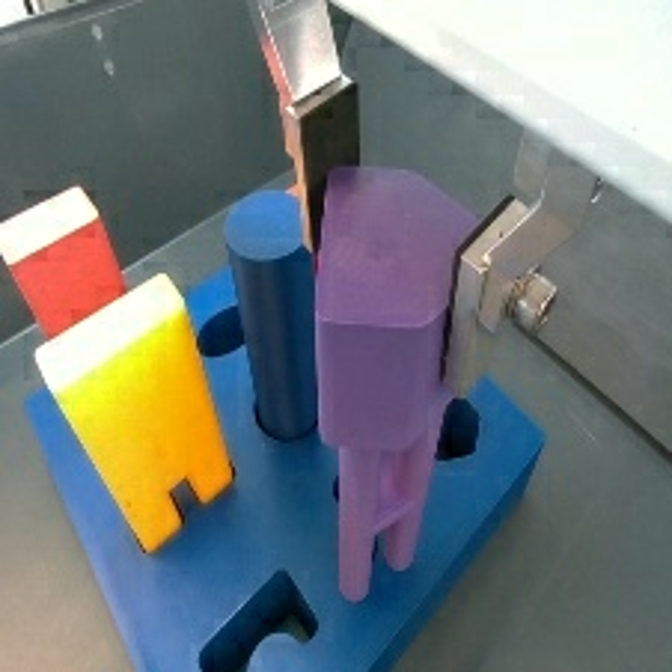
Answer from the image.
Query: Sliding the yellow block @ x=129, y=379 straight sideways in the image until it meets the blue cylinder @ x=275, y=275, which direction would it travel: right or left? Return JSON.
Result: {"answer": "right"}
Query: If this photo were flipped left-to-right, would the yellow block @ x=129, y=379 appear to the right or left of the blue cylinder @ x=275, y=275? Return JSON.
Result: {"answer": "right"}
